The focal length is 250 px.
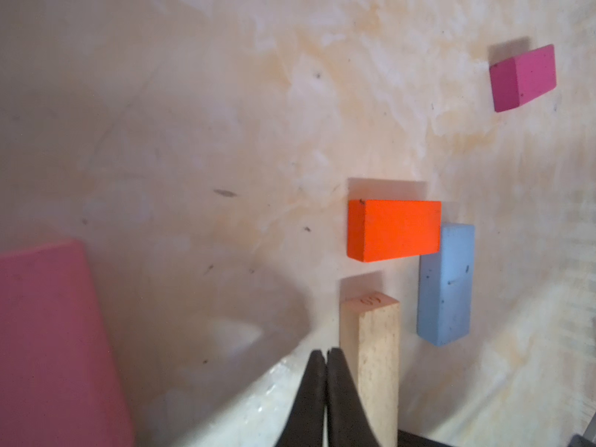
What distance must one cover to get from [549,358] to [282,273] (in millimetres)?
316

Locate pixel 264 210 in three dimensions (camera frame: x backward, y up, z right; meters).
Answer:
(-0.095, 0.004, -0.012)

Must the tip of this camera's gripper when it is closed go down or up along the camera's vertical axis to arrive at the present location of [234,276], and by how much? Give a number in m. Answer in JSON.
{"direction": "up", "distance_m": 0.032}

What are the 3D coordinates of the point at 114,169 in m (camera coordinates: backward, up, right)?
(-0.076, 0.014, -0.051)

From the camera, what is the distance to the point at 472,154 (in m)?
0.15

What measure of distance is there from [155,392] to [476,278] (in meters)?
0.18

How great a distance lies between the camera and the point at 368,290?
0.12 m

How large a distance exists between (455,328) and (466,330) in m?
0.01

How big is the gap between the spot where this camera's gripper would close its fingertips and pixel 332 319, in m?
0.02

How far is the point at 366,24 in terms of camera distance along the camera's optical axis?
0.352 ft

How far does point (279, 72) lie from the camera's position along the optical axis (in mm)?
93

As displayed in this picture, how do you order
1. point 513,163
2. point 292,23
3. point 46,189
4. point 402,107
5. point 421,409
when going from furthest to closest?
point 513,163 → point 421,409 → point 402,107 → point 292,23 → point 46,189

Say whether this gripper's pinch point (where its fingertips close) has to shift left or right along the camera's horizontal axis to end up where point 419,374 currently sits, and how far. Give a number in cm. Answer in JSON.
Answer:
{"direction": "right", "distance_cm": 6.1}

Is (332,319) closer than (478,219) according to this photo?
Yes

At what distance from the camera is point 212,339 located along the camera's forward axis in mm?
91

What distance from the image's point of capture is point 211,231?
0.09 m

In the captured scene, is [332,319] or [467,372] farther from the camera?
[467,372]

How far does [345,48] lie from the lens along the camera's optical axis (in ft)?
0.34

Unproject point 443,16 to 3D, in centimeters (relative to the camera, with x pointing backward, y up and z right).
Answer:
(-12.8, 10.6, 8.0)

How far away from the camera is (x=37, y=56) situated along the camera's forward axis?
6.8 cm

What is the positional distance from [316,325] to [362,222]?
0.151 ft

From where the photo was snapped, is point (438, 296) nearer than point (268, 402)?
No

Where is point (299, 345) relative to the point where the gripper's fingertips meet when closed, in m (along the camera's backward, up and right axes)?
(-0.010, 0.002, -0.009)

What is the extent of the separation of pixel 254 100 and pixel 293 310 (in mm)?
76

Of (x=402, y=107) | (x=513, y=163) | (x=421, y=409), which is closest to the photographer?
(x=402, y=107)

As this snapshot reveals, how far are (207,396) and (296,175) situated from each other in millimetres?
80

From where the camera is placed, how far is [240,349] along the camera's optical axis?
95mm
